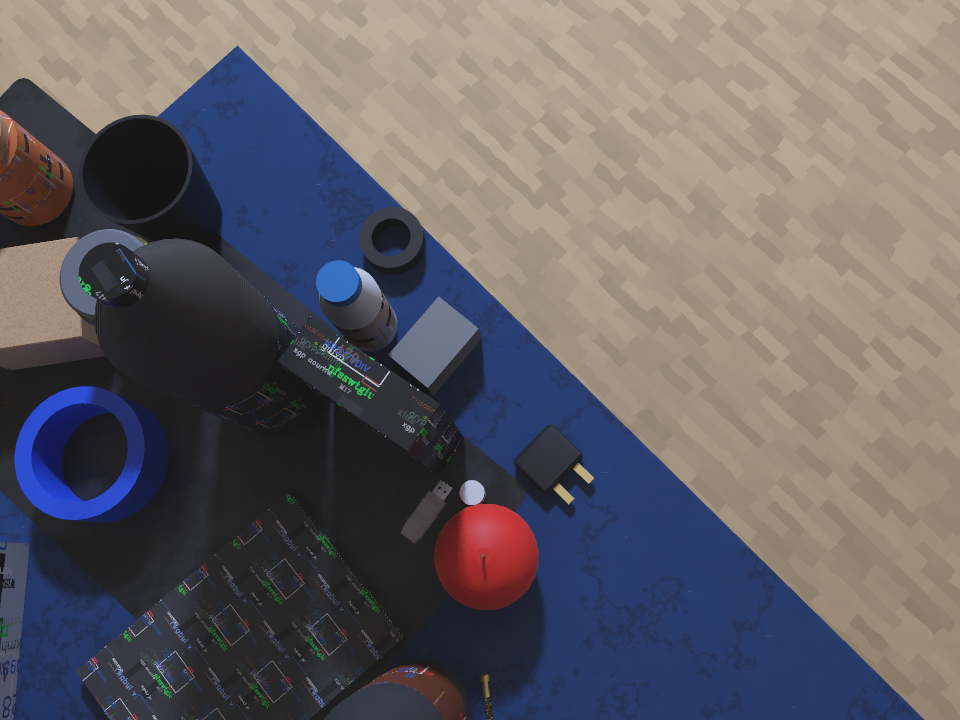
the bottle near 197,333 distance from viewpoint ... 53.6 cm.
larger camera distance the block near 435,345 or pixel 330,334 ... The block near 435,345.
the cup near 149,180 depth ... 80.2 cm.
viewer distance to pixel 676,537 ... 74.2 cm.
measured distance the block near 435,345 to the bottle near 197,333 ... 24.7 cm.
